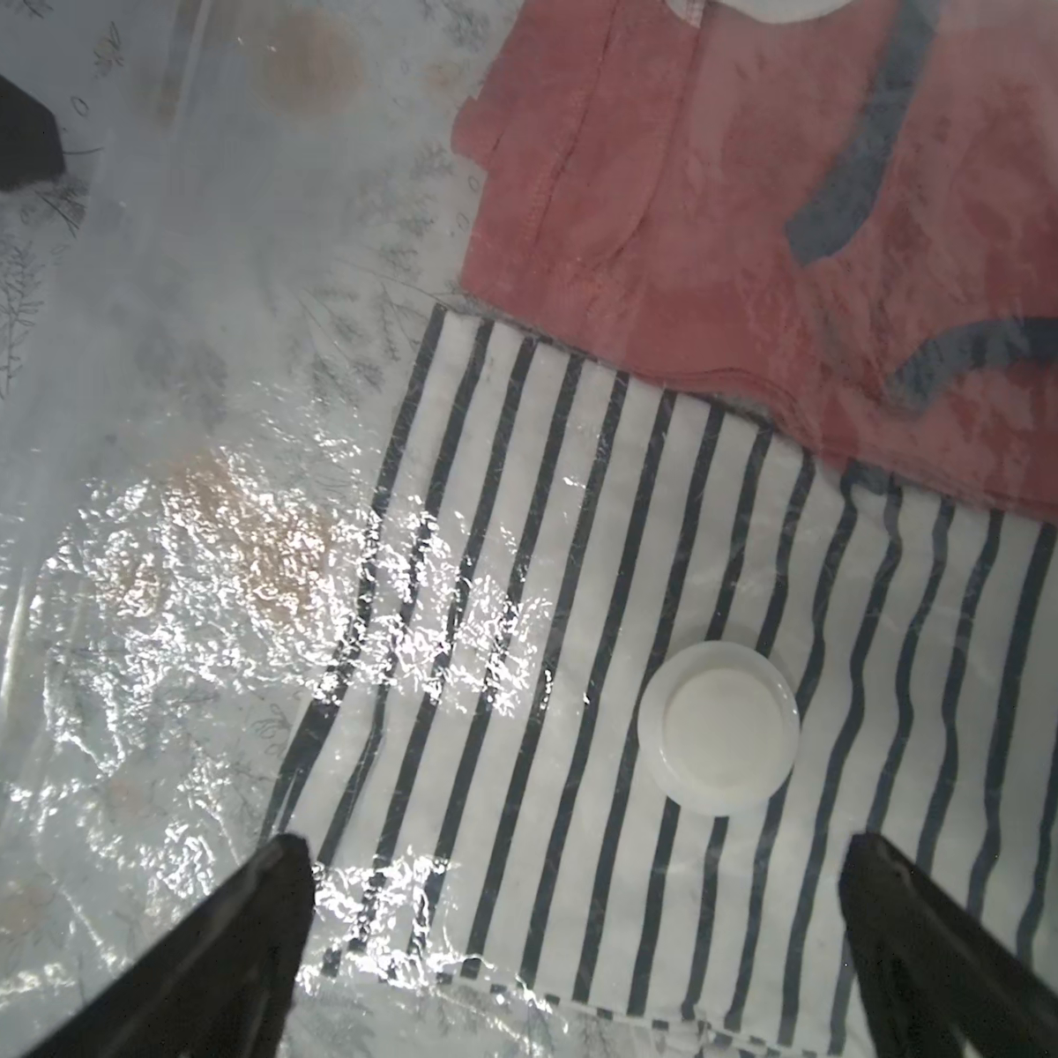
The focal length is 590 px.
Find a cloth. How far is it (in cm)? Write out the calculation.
Pixel: (605, 523)
Edges: (346, 624), (1050, 858)
Size in the image = √((1050 − 346)² + (858 − 624)²) = 742 px
Physical size ≈ 26.8 cm
Depth = focal length × physical size / size in the image = 590 × 26.8 / 742 = 21.3 cm
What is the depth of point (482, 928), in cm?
20.3
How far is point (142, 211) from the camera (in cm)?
22.0
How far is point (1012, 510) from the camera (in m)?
0.220
